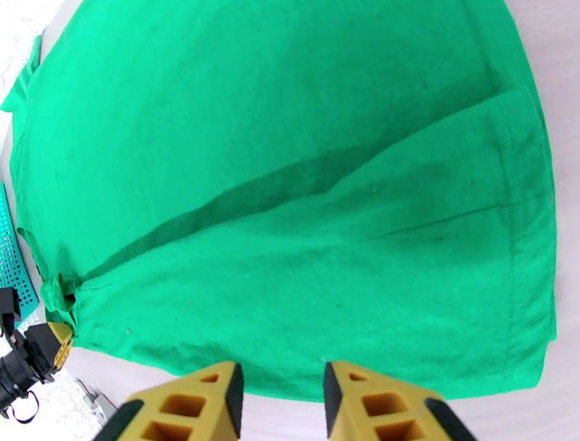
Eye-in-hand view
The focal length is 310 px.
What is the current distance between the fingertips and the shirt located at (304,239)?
2.4 inches.

